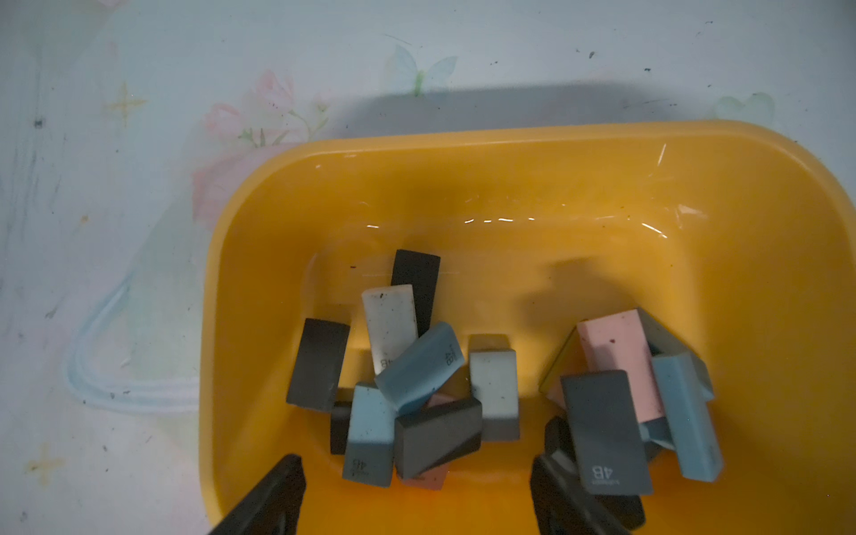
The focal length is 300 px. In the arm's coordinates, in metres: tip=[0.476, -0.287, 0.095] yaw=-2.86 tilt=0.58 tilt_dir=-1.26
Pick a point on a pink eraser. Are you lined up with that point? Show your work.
Pink eraser: at (613, 340)
Going straight down, the gripper lands at: (422, 404)
Gap right in the image ≈ 0.087 m
Gap up in the image ≈ 0.029 m
Image right, in the arm's axes = (cos(yaw), sin(yaw)) = (cos(-2.86), sin(-2.86)) = (-0.961, -0.278)
Image up, in the arm's axes = (-sin(yaw), cos(yaw)) = (0.278, -0.961)
Move = gap right × image right + gap up × image up = 0.087 × (-0.961, -0.278) + 0.029 × (0.278, -0.961) = (-0.076, -0.052) m
New position = tip + move = (0.476, -0.287) + (-0.076, -0.052) = (0.400, -0.339) m
Length of the move = √((-0.076)² + (-0.052)²) = 0.092 m
Lined up (within 0.02 m)? 0.092 ≥ 0.02, so no
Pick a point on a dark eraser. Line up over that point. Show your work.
Dark eraser: at (313, 387)
Going straight down, the gripper lands at: (422, 404)
Gap right in the image ≈ -0.057 m
Gap up in the image ≈ 0.005 m
Image right, in the arm's axes = (cos(yaw), sin(yaw)) = (cos(-2.86), sin(-2.86)) = (-0.961, -0.278)
Image up, in the arm's axes = (-sin(yaw), cos(yaw)) = (0.278, -0.961)
Move = gap right × image right + gap up × image up = -0.057 × (-0.961, -0.278) + 0.005 × (0.278, -0.961) = (0.056, 0.011) m
New position = tip + move = (0.476, -0.287) + (0.056, 0.011) = (0.532, -0.276) m
Length of the move = √(0.056² + 0.011²) = 0.057 m
Lined up to begin with (within 0.02 m)? 0.057 ≥ 0.02, so no
